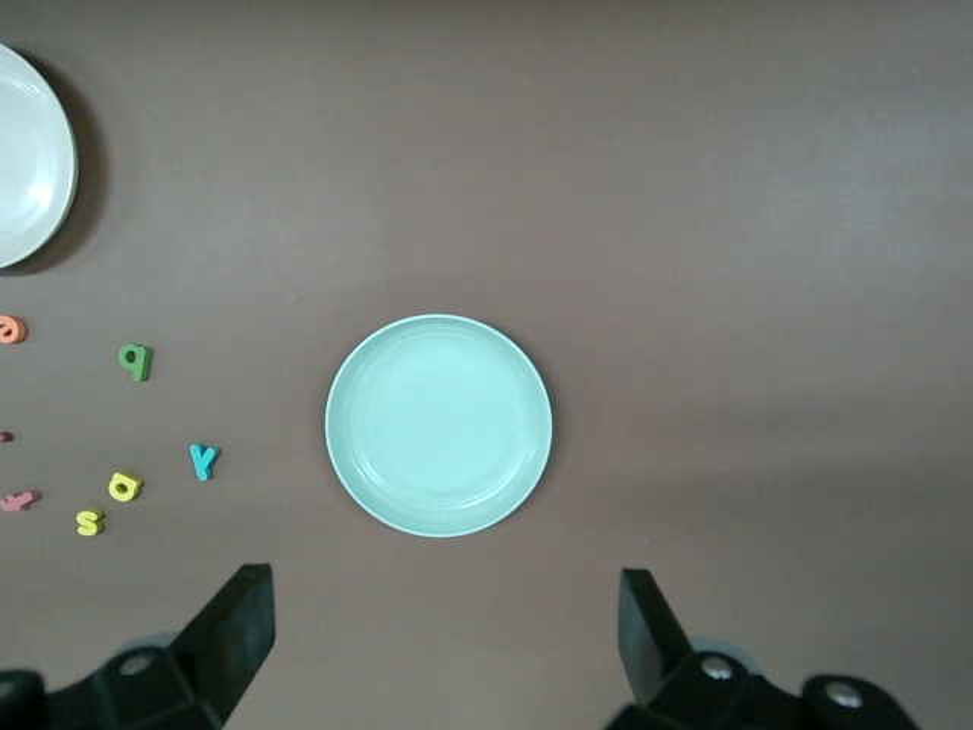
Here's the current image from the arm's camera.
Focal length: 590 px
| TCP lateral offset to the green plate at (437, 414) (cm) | 3.4 to the left |
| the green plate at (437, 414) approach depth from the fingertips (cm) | 37.0 |
